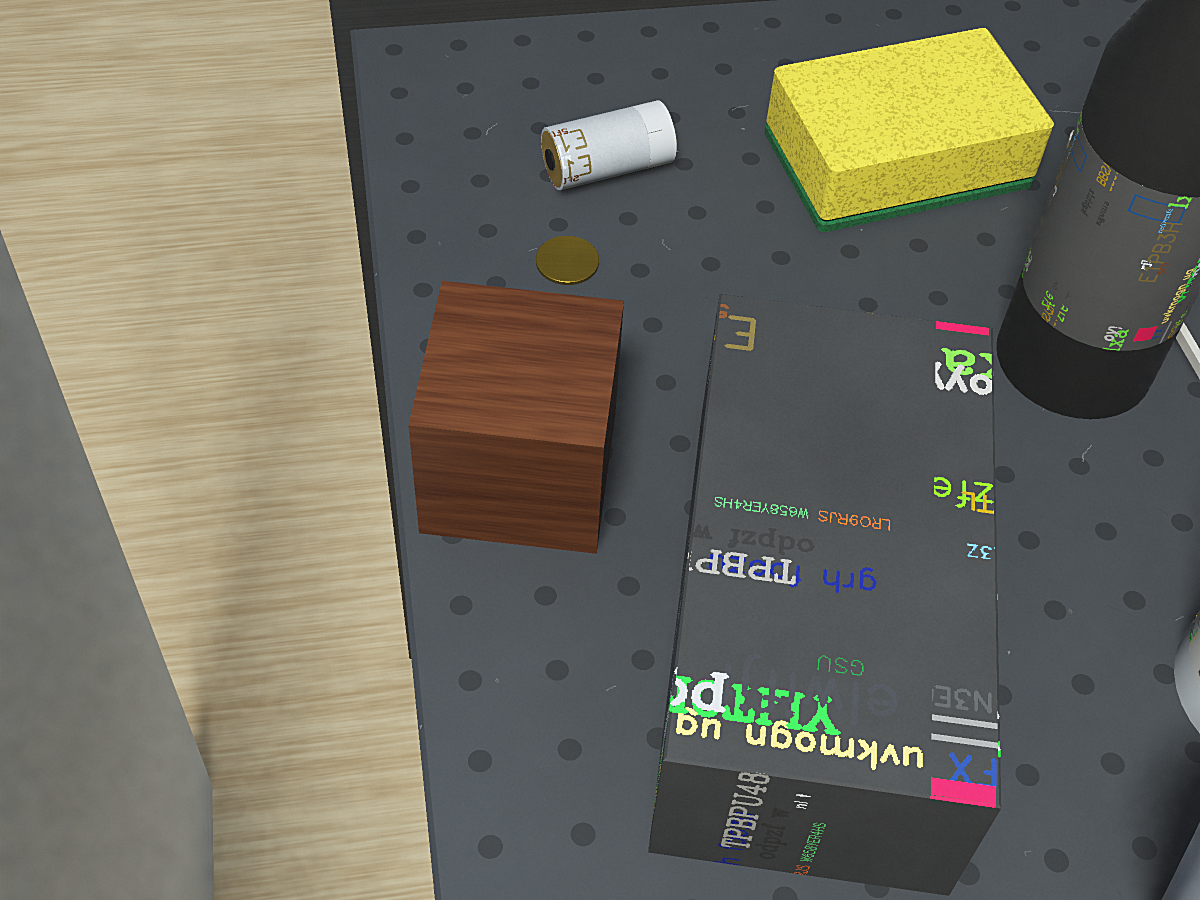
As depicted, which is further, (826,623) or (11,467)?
(11,467)

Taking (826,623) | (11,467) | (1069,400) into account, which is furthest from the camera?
(11,467)

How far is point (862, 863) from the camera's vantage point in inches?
18.30

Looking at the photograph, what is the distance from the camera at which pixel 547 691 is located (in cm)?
51.2

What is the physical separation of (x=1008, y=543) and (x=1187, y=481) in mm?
76

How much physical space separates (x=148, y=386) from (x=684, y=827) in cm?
120.5

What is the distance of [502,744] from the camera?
1.641ft

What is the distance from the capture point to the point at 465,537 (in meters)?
0.545

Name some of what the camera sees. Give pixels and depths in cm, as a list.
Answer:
- battery (608, 145): 63.2 cm
- cube (516, 416): 50.0 cm

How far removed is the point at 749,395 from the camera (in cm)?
50.3

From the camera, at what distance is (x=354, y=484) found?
4.911 feet

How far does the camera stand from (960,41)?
65.7cm

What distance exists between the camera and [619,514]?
0.554m

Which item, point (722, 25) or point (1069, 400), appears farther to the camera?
point (722, 25)

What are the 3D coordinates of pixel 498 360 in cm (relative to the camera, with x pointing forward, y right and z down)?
(51.3, -3.3, -2.9)

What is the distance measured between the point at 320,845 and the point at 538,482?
858 millimetres

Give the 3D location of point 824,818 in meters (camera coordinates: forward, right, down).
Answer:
(0.443, 0.063, 0.104)

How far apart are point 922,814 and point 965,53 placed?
1.147 feet
